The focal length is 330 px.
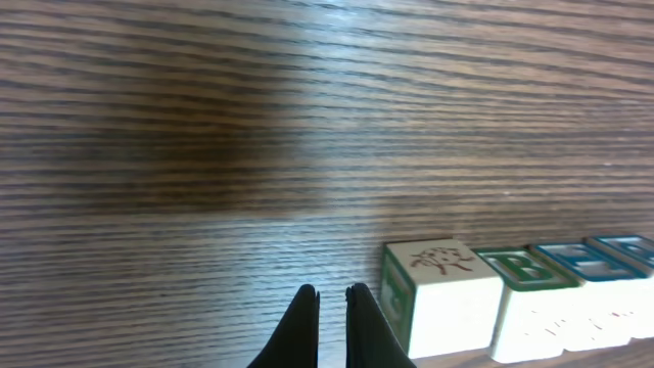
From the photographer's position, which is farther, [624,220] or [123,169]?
[624,220]

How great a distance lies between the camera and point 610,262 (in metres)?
0.132

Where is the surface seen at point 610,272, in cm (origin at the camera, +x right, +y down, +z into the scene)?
(10.8, 3.3, 12.5)

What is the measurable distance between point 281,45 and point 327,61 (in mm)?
15

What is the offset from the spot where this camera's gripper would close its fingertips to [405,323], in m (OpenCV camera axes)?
(0.028, 0.014, 0.019)

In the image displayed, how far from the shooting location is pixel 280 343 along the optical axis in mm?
63

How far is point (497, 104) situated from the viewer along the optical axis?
121 mm

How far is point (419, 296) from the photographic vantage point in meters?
0.105

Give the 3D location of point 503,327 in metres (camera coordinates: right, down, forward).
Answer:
(0.062, 0.051, 0.117)

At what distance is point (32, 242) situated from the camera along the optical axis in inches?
4.11

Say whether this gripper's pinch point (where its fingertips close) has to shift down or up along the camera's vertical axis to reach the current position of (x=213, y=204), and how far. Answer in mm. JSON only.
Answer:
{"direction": "up", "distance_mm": 27}

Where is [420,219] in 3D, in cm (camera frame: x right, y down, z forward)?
(3.6, 1.3, 12.9)

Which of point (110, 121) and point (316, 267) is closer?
point (110, 121)

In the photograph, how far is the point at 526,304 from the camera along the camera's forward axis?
11.4cm

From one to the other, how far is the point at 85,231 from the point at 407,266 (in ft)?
0.352

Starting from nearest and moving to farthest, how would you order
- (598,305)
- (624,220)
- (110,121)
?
(110,121) → (598,305) → (624,220)

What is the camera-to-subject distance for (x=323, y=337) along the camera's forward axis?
13.8 centimetres

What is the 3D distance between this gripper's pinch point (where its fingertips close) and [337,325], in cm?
4.9

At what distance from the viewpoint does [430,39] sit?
10.9cm

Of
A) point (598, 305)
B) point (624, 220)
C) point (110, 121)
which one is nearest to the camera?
point (110, 121)

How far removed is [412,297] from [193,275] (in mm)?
76

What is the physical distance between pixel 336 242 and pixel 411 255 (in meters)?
0.028

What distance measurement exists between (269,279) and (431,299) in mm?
58

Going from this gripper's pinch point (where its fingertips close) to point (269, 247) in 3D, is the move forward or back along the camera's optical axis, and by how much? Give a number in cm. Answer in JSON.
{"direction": "forward", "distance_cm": 2.5}

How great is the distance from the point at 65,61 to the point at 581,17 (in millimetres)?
167

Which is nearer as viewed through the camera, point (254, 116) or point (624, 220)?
point (254, 116)

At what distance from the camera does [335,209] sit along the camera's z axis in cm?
12.1
